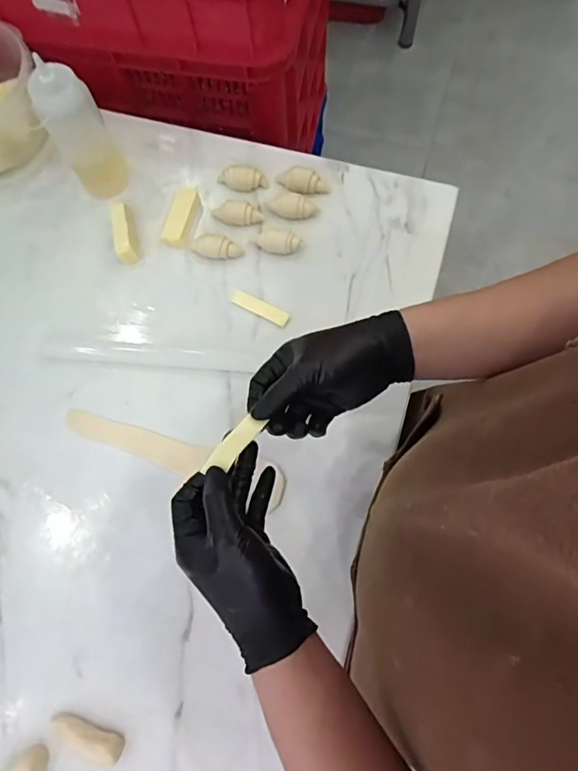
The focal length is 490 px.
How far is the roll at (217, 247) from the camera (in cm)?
63.5
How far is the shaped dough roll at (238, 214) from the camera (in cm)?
64.5
